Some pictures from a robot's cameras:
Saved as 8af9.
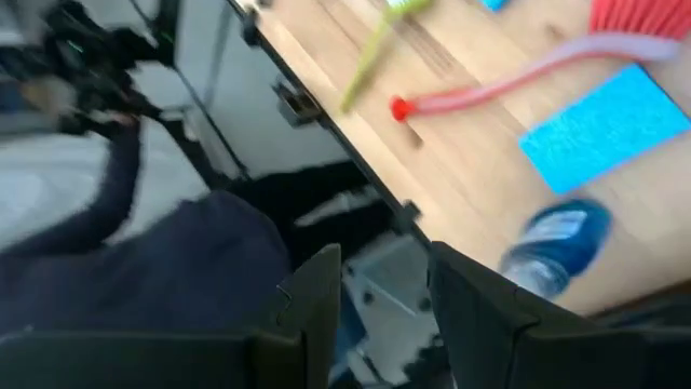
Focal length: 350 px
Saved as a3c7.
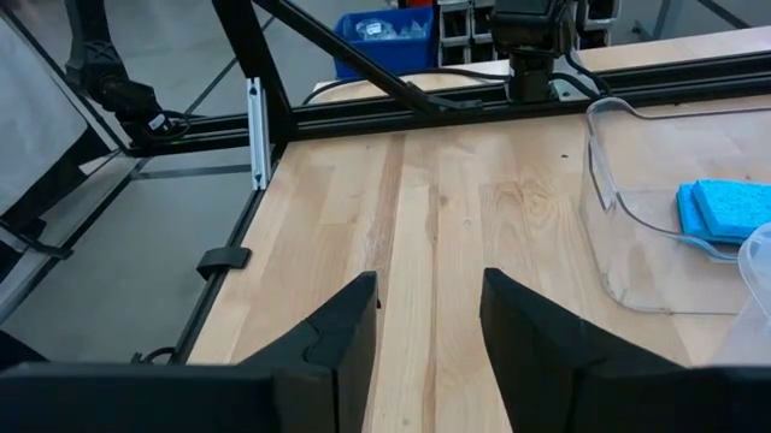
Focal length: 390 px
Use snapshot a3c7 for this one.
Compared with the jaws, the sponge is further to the right in the image.
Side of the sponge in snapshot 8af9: right.
